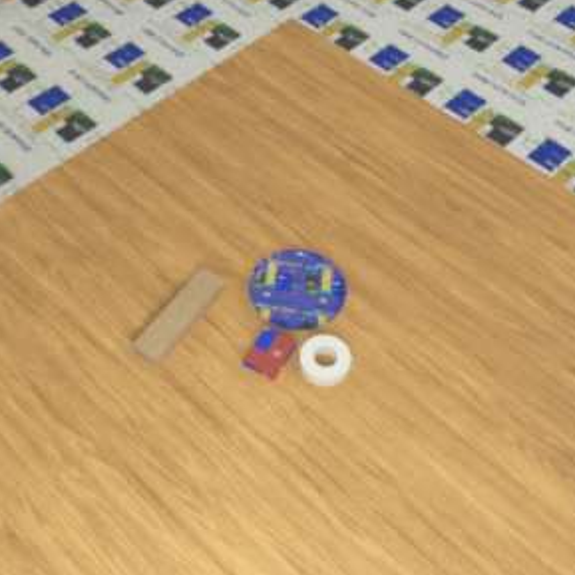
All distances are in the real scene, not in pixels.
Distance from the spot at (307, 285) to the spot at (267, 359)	14 cm
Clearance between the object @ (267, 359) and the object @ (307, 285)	1 cm
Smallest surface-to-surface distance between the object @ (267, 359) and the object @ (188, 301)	8 cm
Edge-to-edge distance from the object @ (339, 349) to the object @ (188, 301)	14 cm
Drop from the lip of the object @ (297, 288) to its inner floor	1 cm
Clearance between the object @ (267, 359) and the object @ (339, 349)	1 cm
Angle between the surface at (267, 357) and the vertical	89 deg
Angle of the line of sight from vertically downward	35 deg
